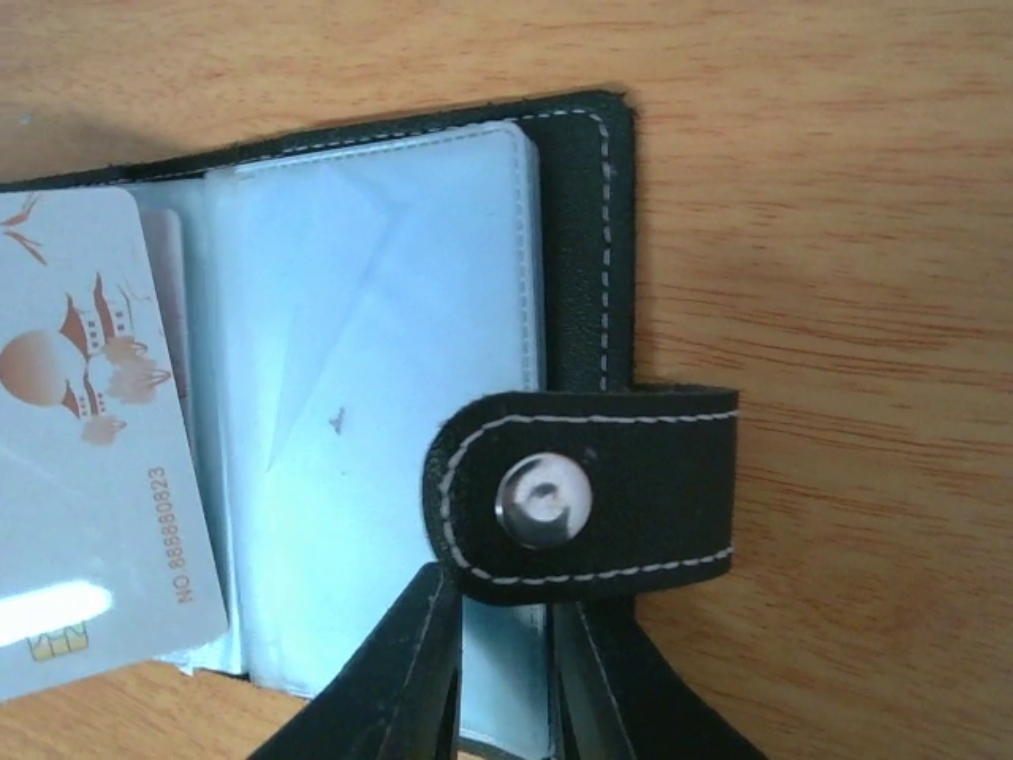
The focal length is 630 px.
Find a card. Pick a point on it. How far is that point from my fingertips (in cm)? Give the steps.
Where the fingertips would meet: at (506, 596), depth ≈ 9.5 cm
Card: at (106, 566), depth ≈ 11.3 cm
Forward = object depth - fingertip depth = 11.3 - 9.5 = 1.8 cm
Right of the fingertips ≈ -7.3 cm
Down from the fingertips ≈ 0.1 cm
Distance = √(forward² + right² + down²) = √(1.8² + (-7.3)² + 0.1²) = 7.5 cm
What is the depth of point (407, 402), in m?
0.095
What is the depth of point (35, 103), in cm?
13.5
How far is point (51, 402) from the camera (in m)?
0.110
